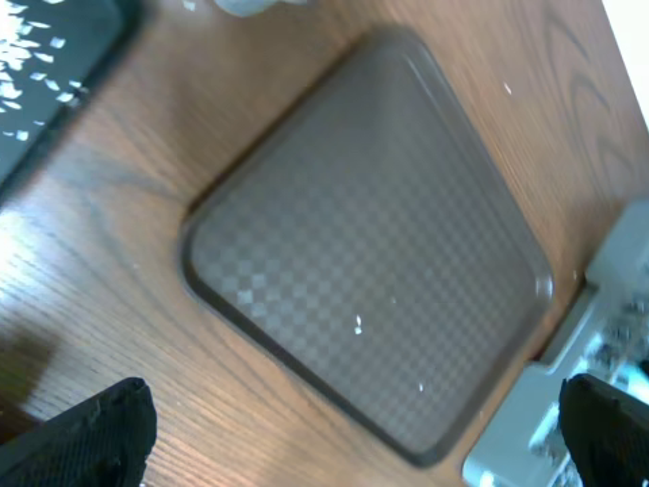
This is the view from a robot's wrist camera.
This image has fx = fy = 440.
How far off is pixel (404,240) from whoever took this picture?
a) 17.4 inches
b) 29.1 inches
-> a)
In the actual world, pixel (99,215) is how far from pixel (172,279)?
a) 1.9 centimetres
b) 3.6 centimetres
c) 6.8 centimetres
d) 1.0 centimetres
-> c)
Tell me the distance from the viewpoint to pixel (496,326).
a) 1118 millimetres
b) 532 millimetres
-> b)
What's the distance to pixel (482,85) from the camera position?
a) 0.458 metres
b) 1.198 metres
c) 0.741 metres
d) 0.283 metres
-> a)
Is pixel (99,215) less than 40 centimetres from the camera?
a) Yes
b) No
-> a)
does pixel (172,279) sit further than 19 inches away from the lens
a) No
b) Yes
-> a)
